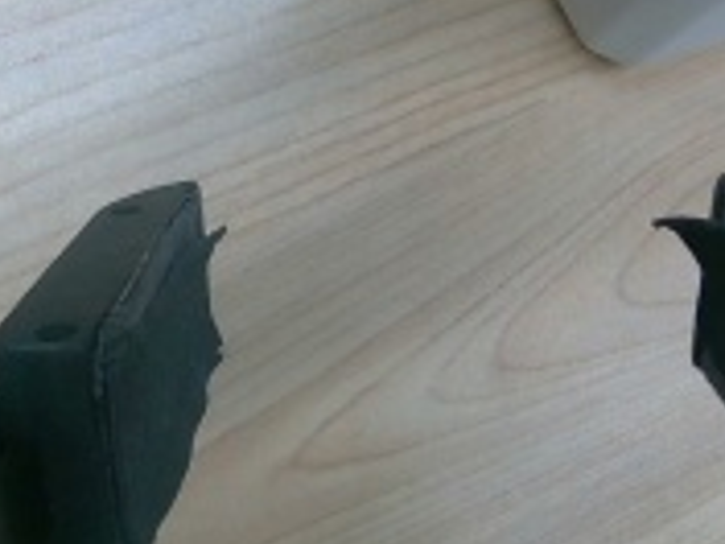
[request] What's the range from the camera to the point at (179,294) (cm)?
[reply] 9.8 cm
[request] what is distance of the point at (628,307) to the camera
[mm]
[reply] 191 mm
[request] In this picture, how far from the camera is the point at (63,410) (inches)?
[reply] 3.1 in
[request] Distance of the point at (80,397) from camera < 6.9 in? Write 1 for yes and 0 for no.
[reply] 1
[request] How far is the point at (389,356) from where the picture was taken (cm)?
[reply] 18.7 cm
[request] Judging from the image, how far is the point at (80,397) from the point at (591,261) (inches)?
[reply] 5.4 in
